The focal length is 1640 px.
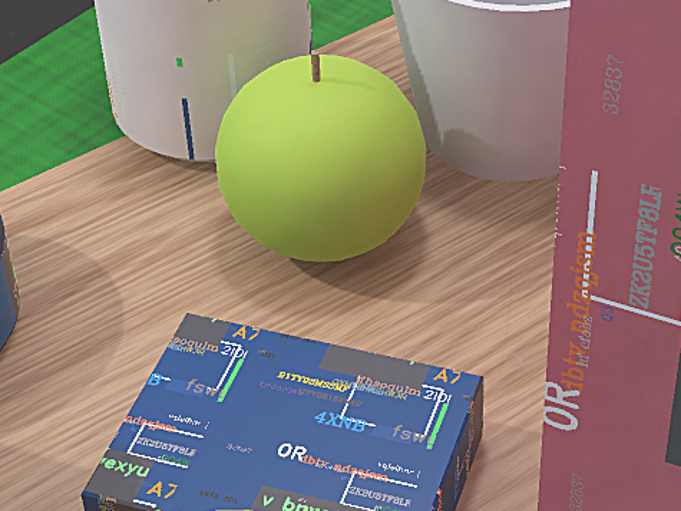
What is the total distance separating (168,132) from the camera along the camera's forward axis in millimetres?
553

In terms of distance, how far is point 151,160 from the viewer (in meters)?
0.57

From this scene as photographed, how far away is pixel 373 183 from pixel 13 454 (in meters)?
0.13

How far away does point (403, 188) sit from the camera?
0.50 m

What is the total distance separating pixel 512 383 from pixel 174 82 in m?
0.15

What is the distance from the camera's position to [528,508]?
45.0 centimetres

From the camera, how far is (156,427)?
0.44 metres

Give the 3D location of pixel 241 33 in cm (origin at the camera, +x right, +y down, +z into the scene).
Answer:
(-3.2, -7.1, 52.7)

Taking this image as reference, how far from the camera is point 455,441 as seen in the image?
435 mm

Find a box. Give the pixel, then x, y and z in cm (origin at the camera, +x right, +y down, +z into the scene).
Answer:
[293, 445], at (-1.2, 5.0, 43.6)

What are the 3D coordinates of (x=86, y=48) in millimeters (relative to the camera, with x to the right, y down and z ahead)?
(-95, -78, 621)

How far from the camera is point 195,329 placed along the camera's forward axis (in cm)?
47.0

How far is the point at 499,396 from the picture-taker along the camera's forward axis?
1.577 ft

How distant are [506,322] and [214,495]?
12.2cm

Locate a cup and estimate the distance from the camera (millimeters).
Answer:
[476, 48], 506 millimeters
